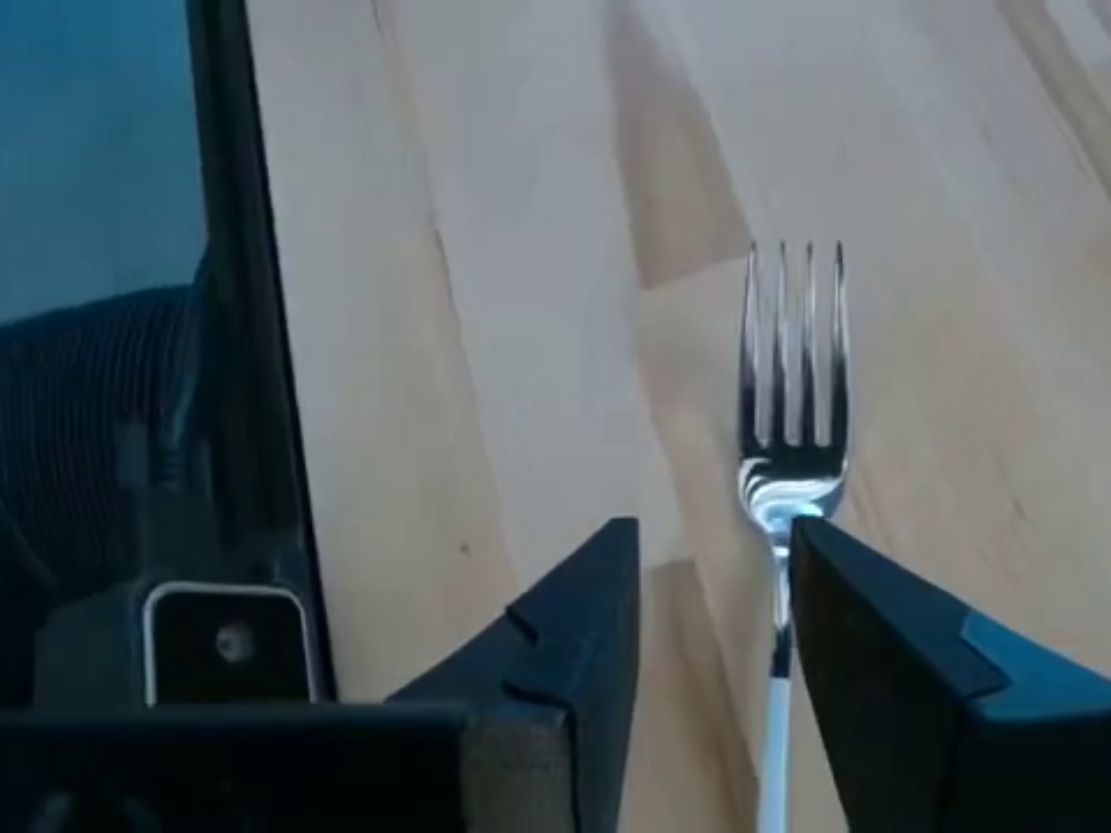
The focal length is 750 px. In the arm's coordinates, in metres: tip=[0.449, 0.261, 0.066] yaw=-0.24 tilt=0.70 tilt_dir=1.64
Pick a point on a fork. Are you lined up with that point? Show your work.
Fork: at (792, 482)
Going straight down, the gripper lands at: (770, 585)
Offset right in the picture ≈ 0.006 m
Offset up in the picture ≈ 0.023 m
Picture right, in the arm's axes = (cos(yaw), sin(yaw)) = (cos(-0.24), sin(-0.24)) = (0.971, -0.238)
Picture up, in the arm's axes = (-sin(yaw), cos(yaw)) = (0.238, 0.971)
Move = offset right * picture right + offset up * picture up = 0.006 * (0.971, -0.238) + 0.023 * (0.238, 0.971) = (0.011, 0.021) m
New position = tip + move = (0.449, 0.261) + (0.011, 0.021) = (0.460, 0.282) m
Length of the move = sqrt(0.011^2 + 0.021^2) = 0.024 m
Lined up (within 0.02 m)? 0.024 >= 0.02, so no
